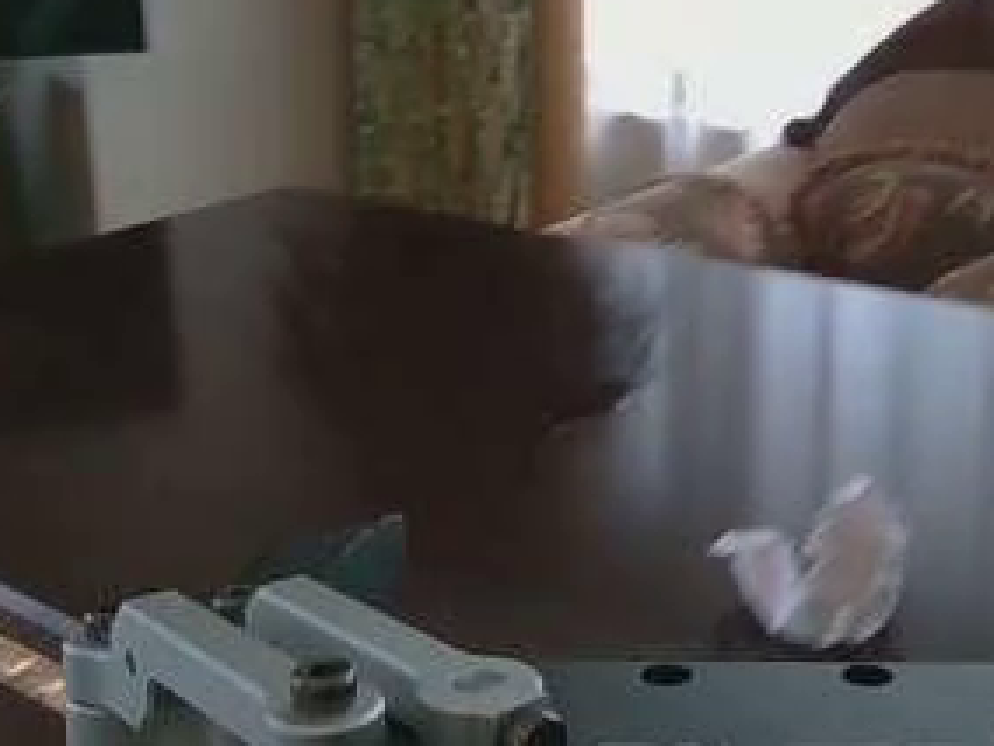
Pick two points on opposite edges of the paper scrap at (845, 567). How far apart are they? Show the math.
True size ~ 5.6 cm
Edges: (746, 609), (907, 541)
Apparent size = sqrt((907 - 746)**2 + (609 - 541)**2) = 175 px
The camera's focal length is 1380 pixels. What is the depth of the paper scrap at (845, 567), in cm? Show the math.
Depth = focal length * true size / apparent size = 1380 * 5.6 / 175 = 44.2 cm
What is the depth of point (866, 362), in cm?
66.3
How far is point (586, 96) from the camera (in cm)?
298.7
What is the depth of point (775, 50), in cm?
274.9
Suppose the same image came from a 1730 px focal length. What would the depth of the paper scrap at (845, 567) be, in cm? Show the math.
Depth = focal length * true size / apparent size = 1730 * 5.6 / 175 = 55.4 cm
